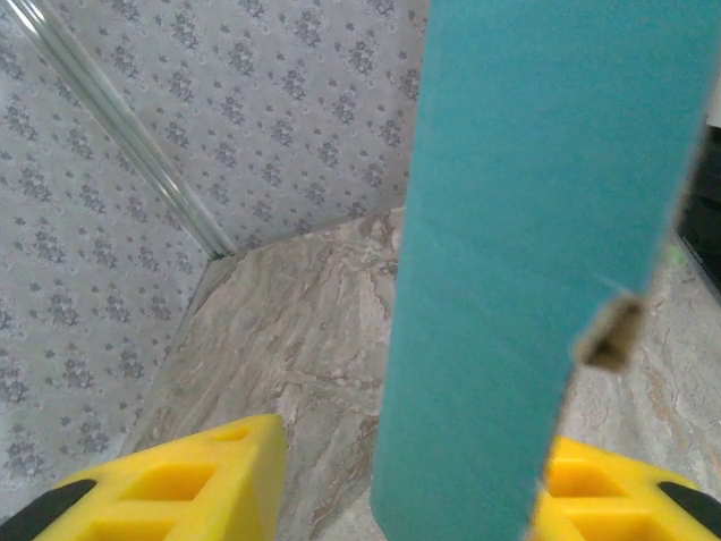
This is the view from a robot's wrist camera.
Input: From this vantage point, how far off is pixel (201, 195)? Answer in cm. Format: JSON
Output: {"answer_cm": 86.3}
Input: Please compare pixel (685, 379) and pixel (252, 347) and say which is nearer to the camera. Format: JSON
Output: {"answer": "pixel (685, 379)"}
Input: the camera and pixel (37, 483) more than 40 cm apart? Format: JSON
Output: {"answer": true}
Input: What is the direct line distance between pixel (252, 347) and pixel (201, 195)? Answer in cm. Format: JSON
Output: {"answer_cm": 36.7}
Input: Please report the distance between the lens and pixel (217, 326). Answer in cm. Format: JSON
Output: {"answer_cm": 72.2}
Input: Taking depth into account, what's the distance between pixel (583, 414) and pixel (685, 379)? Answer in cm. Format: JSON
Output: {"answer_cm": 9.3}
Input: Along the viewing direction, how far away is pixel (583, 414)? Answer in cm. Format: JSON
Output: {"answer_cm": 39.9}
